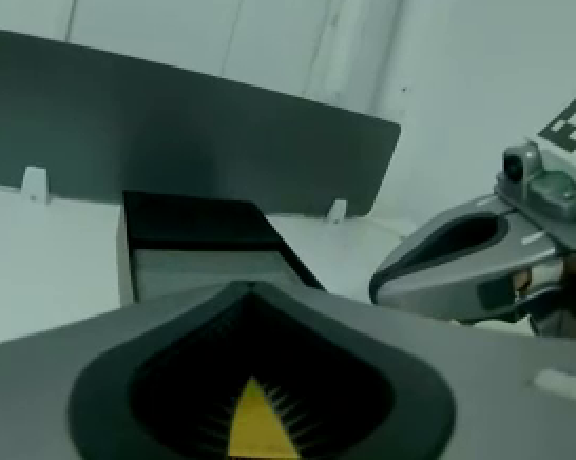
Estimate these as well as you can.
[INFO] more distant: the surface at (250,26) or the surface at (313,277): surface at (250,26)
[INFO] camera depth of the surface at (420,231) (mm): 237
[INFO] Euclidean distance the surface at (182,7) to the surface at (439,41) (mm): 772
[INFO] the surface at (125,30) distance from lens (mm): 438
